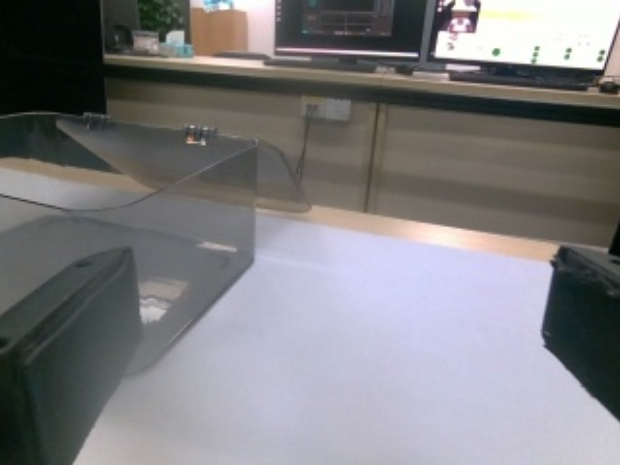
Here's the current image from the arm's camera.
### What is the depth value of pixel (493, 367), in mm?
248 mm.

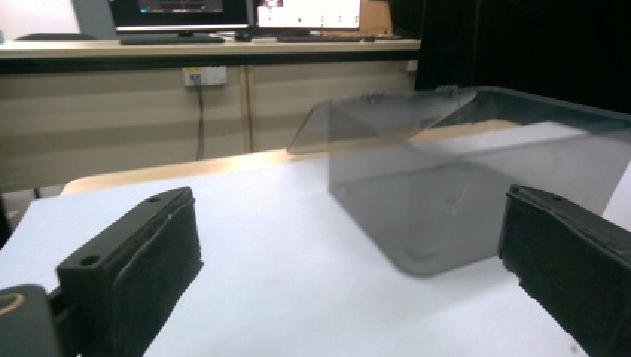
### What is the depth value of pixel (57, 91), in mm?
1152 mm.

